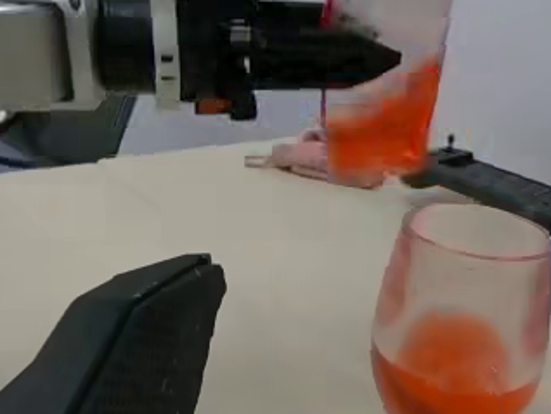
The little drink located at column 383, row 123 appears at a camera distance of 34.7 cm.
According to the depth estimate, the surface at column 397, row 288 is 25.7 cm from the camera.
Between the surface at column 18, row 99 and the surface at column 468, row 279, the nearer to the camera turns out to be the surface at column 468, row 279.
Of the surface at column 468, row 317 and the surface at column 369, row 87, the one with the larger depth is the surface at column 369, row 87.
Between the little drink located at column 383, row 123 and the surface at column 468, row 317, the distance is 13.8 cm.
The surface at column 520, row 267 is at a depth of 23.4 cm.
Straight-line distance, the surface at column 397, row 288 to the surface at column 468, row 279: 3.1 cm.
